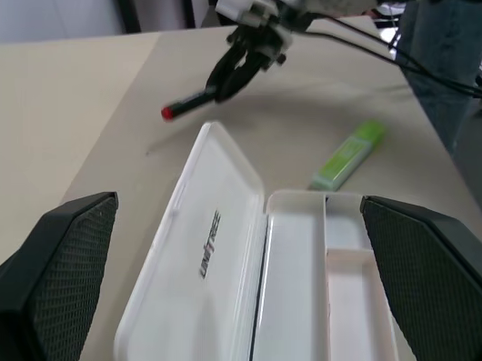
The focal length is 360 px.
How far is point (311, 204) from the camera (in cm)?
31.3
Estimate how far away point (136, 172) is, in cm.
38.2
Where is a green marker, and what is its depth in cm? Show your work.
Pixel: (358, 145)
Edge pixels: (338, 149), (356, 165)
Span in pixels = √((356 − 338)² + (165 − 149)²) = 24 px
Actual span ≈ 2.3 cm
Depth = focal length × actual span ÷ span in pixels = 360 × 2.3 ÷ 24 = 34.5 cm
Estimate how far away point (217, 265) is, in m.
0.234
